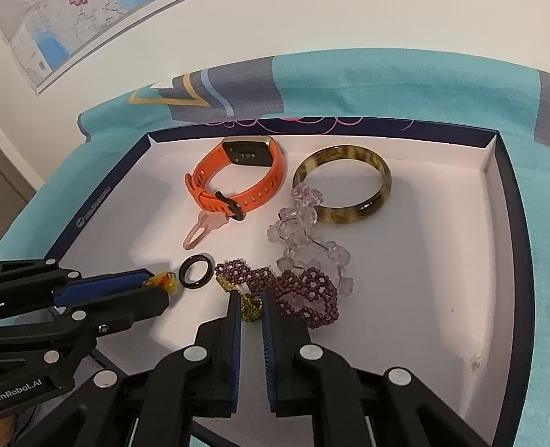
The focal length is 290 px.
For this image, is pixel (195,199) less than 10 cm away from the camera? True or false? false
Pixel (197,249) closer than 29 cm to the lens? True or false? true
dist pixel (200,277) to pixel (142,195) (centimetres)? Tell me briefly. roughly 12.2 cm
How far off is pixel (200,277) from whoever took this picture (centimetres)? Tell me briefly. Close to 16.3 cm.
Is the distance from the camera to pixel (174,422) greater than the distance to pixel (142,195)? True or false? false
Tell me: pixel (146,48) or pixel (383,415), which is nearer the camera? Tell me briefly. Going with pixel (383,415).
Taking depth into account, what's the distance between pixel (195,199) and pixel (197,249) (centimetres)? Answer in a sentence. I'd say 3.6 cm.
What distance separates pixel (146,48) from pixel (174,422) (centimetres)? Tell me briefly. Close to 39.8 cm.
